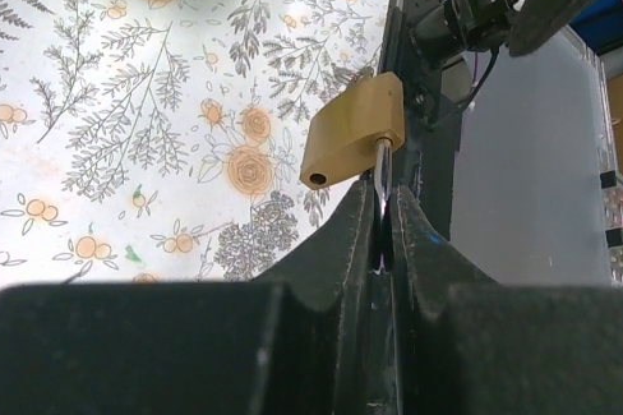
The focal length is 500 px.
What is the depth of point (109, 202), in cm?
32.1
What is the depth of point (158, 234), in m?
0.337
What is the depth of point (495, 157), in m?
0.660
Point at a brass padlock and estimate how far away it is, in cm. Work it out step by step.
Position in the image: (364, 115)
Endpoints: (302, 170), (402, 96)
Span in pixels = sqrt((402 - 302)**2 + (170 - 96)**2) = 124 px
Physical span ~ 4.1 cm
Distance from the camera = focal length * physical span / span in pixels = 500 * 4.1 / 124 = 16.5 cm
